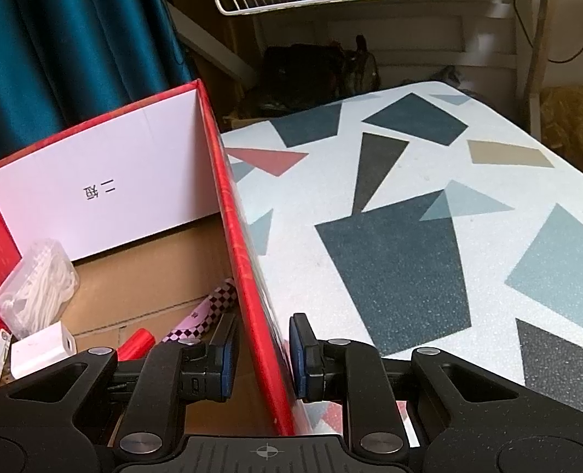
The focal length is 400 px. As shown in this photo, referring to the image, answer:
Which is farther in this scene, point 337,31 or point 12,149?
point 337,31

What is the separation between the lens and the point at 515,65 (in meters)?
0.903

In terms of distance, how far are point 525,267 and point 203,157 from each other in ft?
0.857

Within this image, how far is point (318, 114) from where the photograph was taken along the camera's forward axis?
52.4 cm

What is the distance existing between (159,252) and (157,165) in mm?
73

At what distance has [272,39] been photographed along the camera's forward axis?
1114 mm

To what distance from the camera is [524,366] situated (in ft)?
0.644

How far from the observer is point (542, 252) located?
0.259 m

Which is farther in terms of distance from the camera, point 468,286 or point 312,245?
point 312,245

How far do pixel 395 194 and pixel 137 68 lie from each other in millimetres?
469

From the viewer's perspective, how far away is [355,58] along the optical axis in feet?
3.049

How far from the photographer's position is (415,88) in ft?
1.774

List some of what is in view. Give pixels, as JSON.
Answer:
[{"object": "box wall", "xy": [252, 283]}]

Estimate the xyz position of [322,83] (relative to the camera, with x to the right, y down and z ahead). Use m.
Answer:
(0.073, -0.348, 0.892)

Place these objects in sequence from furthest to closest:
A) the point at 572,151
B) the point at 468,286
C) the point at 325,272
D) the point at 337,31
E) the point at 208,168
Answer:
1. the point at 337,31
2. the point at 572,151
3. the point at 208,168
4. the point at 325,272
5. the point at 468,286

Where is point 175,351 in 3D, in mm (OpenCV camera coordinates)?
(-26, 26, 87)

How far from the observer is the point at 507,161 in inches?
14.11

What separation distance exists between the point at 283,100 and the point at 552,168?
2.135 feet
